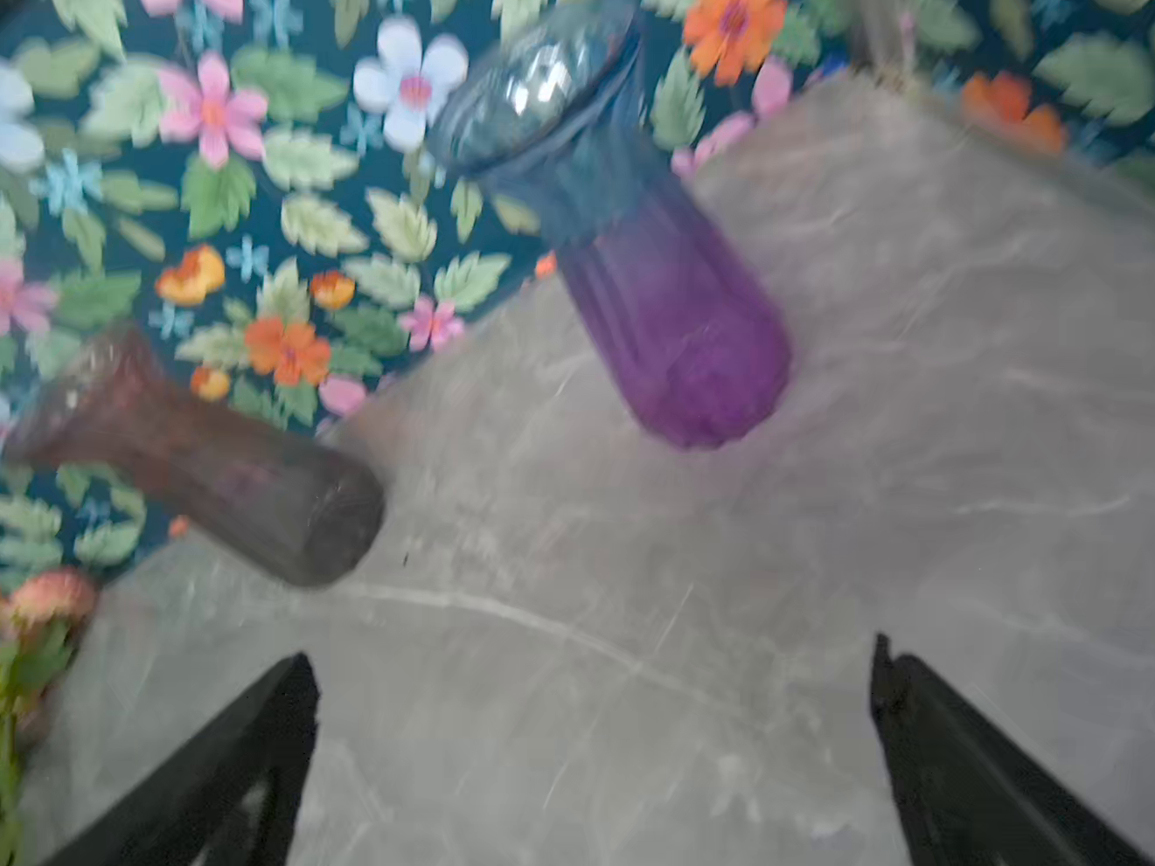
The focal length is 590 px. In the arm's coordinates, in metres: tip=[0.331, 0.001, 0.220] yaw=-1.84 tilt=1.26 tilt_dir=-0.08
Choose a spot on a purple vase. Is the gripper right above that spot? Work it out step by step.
Purple vase: pixel (697, 322)
Going straight down, the gripper lands at: (864, 837)
Error right in the image ≈ -0.002 m
Error up in the image ≈ 0.176 m
Image right, in the arm's axes = (cos(yaw), sin(yaw)) = (cos(-1.84), sin(-1.84)) = (-0.266, -0.964)
Image up, in the arm's axes = (-sin(yaw), cos(yaw)) = (0.964, -0.266)
Move = error right × image right + error up × image up = -0.002 × (-0.266, -0.964) + 0.176 × (0.964, -0.266) = (0.170, -0.045) m
Goal = tip + move = (0.331, 0.001) + (0.170, -0.045) = (0.501, -0.044) m
Distance to move = √(0.170² + (-0.045)²) = 0.176 m
Lined up (within 0.02 m)? 0.176 ≥ 0.02, so no
